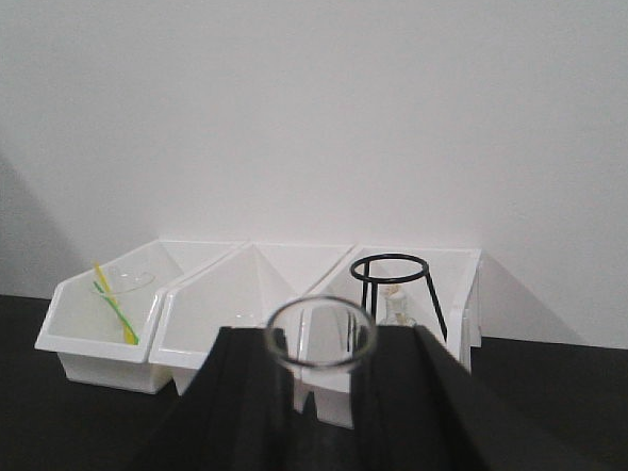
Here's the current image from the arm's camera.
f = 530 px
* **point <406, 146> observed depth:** 62.9 cm
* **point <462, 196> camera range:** 62.0 cm
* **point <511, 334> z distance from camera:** 64.4 cm
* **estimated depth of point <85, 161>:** 82.0 cm
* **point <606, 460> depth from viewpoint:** 43.5 cm
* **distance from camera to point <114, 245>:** 84.5 cm
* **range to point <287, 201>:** 70.9 cm
